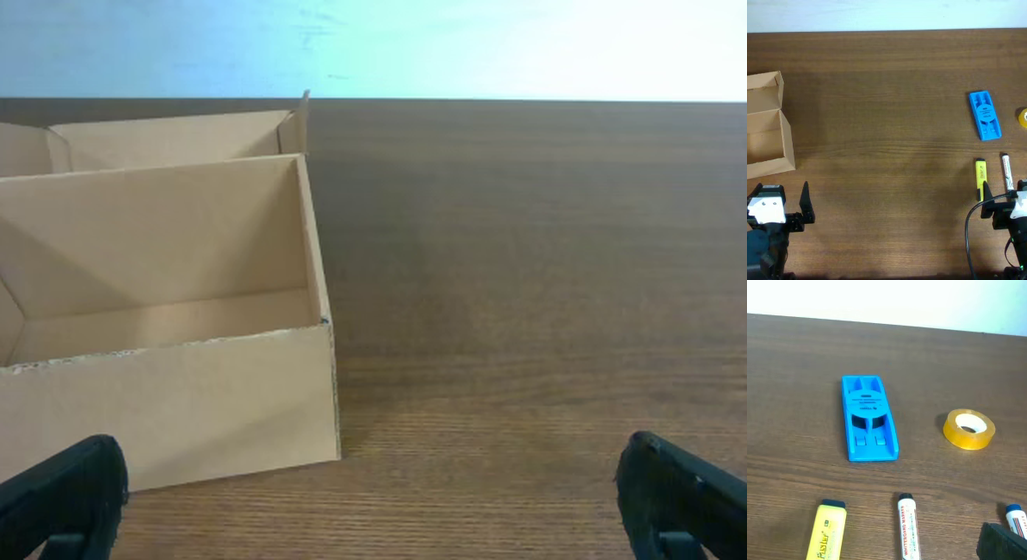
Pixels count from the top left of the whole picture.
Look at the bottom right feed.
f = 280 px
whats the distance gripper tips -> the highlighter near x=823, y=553 138 millimeters
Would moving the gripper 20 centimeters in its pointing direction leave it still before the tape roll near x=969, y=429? Yes
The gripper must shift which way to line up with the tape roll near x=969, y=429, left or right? Right
